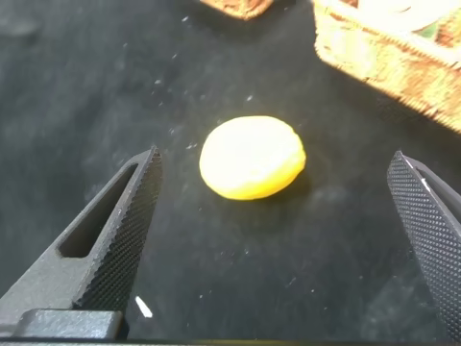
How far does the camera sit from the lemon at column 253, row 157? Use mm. roughly 230 mm
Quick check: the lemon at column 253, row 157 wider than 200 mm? no
